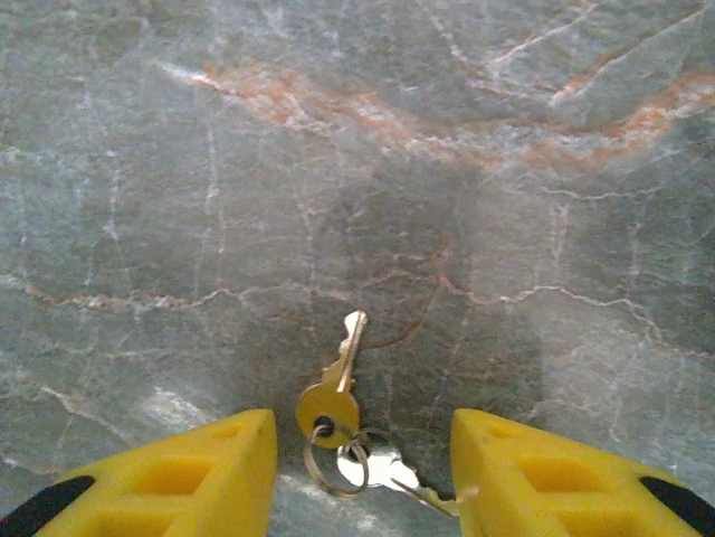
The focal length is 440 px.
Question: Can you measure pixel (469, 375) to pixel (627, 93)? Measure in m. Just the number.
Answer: 0.06

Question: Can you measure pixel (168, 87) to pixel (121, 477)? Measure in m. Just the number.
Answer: 0.07

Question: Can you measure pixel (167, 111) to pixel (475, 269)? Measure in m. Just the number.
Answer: 0.07

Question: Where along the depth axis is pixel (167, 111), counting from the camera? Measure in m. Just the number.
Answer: 0.09

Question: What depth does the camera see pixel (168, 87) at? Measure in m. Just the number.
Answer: 0.09

